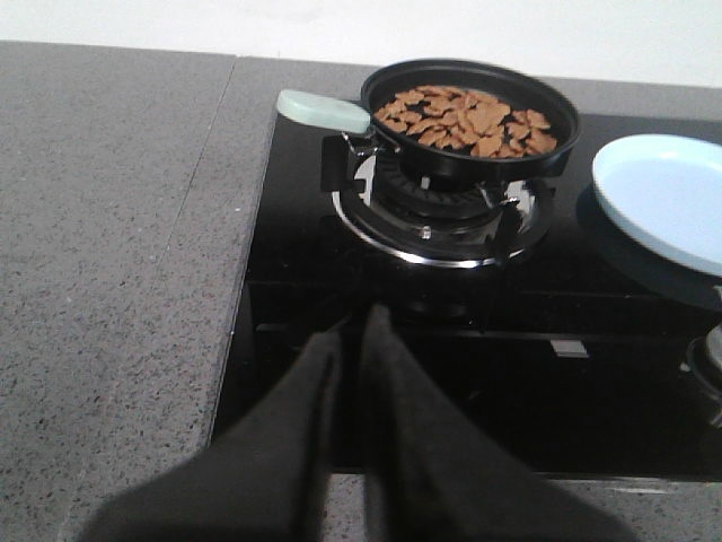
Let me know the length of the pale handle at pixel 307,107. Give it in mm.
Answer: 61 mm
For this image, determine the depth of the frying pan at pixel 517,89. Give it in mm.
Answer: 467 mm
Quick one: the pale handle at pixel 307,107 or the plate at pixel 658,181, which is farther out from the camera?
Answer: The plate
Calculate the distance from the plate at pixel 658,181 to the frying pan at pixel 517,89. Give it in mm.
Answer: 154 mm
